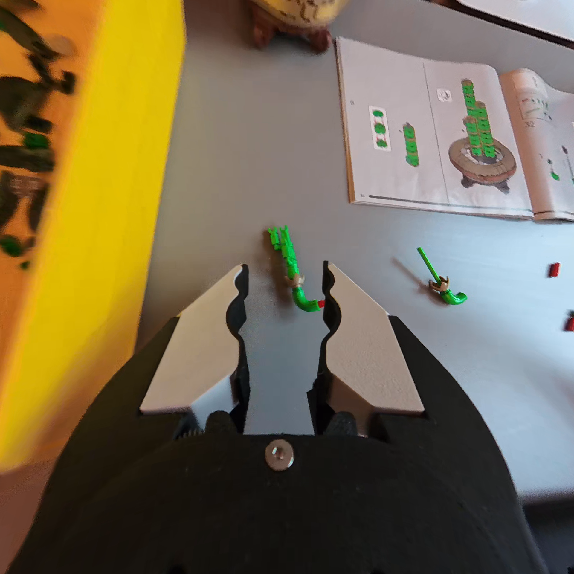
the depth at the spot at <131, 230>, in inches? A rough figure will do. 5 in
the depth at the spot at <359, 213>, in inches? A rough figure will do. 8 in
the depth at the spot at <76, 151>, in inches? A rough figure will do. 3 in
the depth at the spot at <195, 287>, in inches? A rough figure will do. 6 in
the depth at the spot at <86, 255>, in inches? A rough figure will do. 3 in
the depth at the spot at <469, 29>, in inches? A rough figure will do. 11 in
